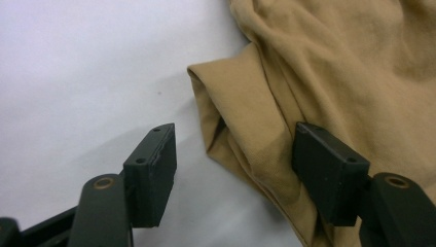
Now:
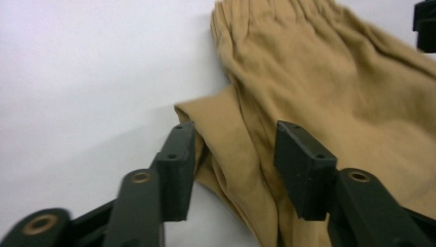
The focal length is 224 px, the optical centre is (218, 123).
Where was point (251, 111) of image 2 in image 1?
moved
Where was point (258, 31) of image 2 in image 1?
out of view
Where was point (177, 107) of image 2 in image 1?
moved
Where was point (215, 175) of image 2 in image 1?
moved
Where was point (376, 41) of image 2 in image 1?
out of view
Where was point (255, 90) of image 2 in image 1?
moved
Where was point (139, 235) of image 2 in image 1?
on the gripper
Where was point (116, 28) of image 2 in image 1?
out of view
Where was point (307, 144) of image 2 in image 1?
on the gripper
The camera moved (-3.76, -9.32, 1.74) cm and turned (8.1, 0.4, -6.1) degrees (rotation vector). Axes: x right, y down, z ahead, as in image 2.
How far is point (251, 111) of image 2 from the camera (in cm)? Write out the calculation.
Match in image 1: it moved, so can't triangulate
Depth by eye ≈ 13.5 cm
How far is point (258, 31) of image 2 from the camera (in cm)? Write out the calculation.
Match in image 1: out of view, so can't triangulate
Depth by eye ≈ 17.8 cm
